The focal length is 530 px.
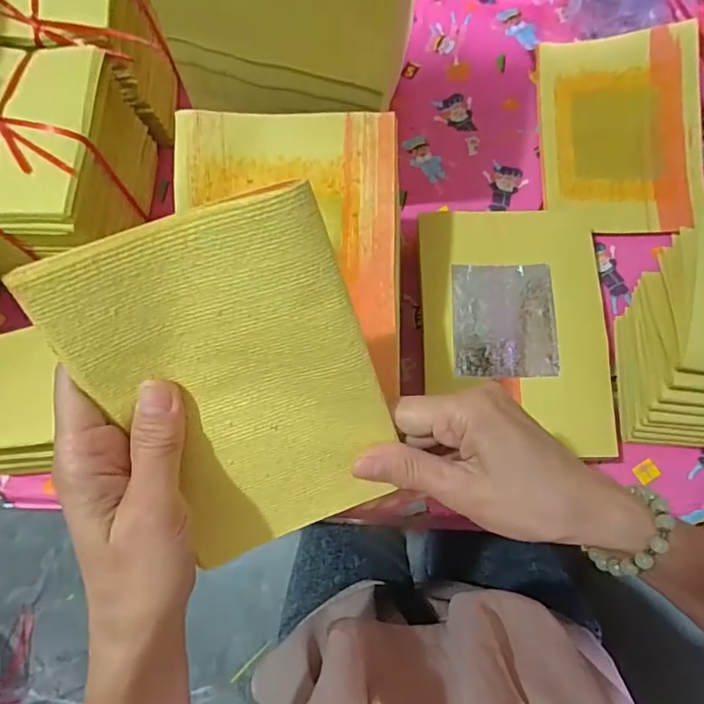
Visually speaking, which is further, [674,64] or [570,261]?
[674,64]

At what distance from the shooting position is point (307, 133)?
40.3cm

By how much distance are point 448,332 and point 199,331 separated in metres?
0.277

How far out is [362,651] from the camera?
0.321 m

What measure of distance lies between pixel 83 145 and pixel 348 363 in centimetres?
33.8

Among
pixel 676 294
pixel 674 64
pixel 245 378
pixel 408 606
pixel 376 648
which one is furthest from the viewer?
pixel 674 64

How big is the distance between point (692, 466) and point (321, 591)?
0.401 metres

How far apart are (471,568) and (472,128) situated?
488mm

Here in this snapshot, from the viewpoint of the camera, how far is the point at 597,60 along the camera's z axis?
0.583 meters

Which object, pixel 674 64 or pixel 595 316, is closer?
pixel 595 316

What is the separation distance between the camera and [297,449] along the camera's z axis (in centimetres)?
25.7

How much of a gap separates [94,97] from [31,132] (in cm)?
5.8

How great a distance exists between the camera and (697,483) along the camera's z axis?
0.448 meters

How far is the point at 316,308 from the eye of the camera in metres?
0.223

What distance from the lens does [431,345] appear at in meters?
0.461

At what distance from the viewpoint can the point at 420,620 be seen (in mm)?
471

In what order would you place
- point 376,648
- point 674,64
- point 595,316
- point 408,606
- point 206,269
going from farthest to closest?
point 674,64
point 408,606
point 595,316
point 376,648
point 206,269

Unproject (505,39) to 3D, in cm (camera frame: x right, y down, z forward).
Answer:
(17.5, -35.3, 61.3)

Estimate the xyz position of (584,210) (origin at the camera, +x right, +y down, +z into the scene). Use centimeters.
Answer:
(23.4, -14.2, 52.8)

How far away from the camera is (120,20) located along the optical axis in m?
0.492

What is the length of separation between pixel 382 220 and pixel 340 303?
17.6 centimetres

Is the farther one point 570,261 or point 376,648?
point 570,261

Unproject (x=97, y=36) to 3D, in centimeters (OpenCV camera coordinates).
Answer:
(-21.3, -26.4, 47.7)
